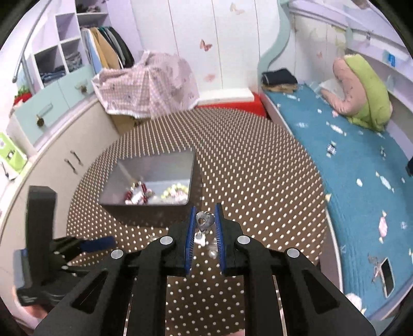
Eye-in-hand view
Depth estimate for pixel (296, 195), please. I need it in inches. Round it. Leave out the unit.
9
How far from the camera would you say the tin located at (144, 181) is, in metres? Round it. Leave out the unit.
0.30
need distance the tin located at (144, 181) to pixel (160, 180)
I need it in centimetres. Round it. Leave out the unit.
3
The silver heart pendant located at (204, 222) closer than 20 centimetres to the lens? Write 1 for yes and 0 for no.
1
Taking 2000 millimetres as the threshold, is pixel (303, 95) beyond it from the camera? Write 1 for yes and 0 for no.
0
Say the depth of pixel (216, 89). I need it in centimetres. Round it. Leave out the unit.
153
